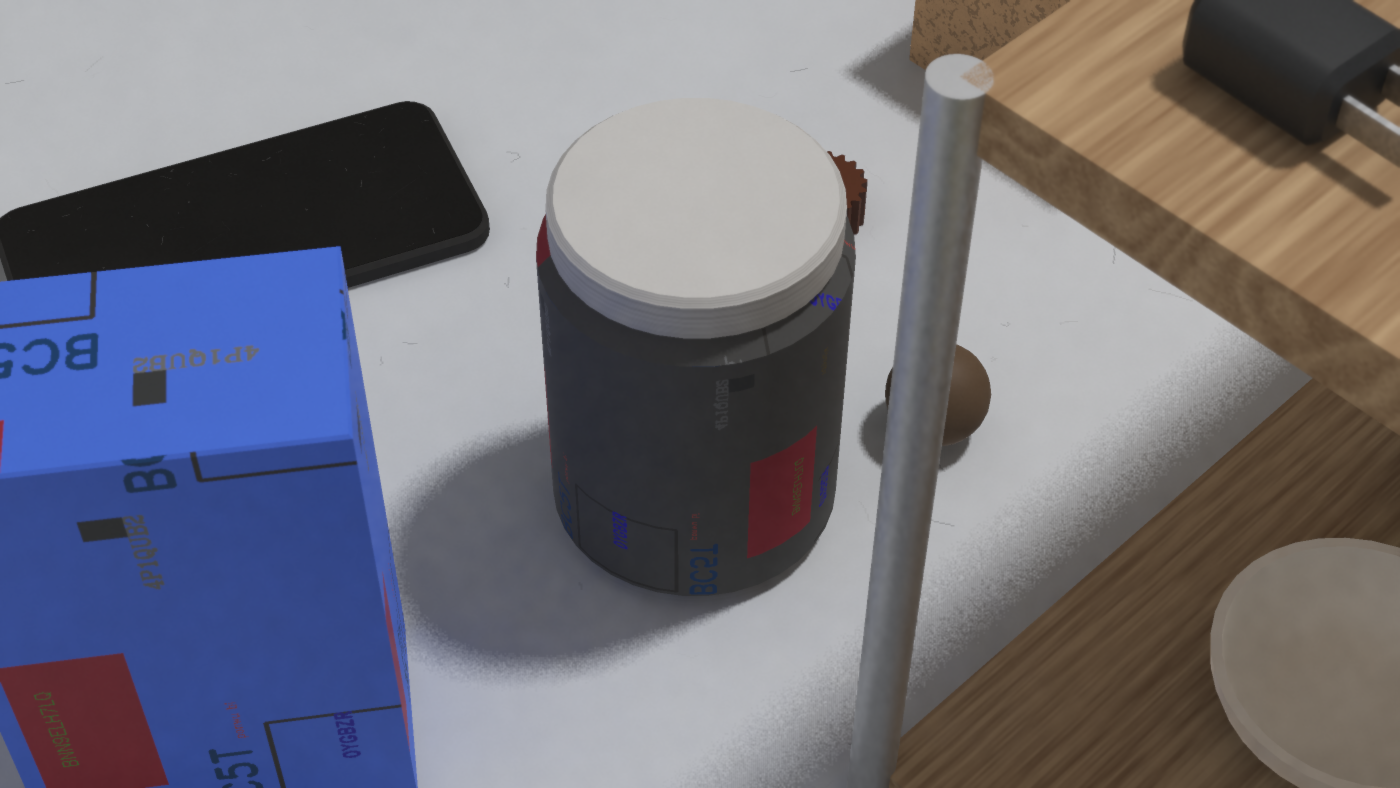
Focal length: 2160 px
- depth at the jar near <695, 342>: 55.1 cm
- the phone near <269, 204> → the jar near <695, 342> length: 23.5 cm
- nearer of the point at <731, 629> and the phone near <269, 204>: The point at <731, 629>
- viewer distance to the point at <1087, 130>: 38.9 cm
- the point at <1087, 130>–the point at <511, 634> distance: 29.2 cm
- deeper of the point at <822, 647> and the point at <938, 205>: The point at <822, 647>
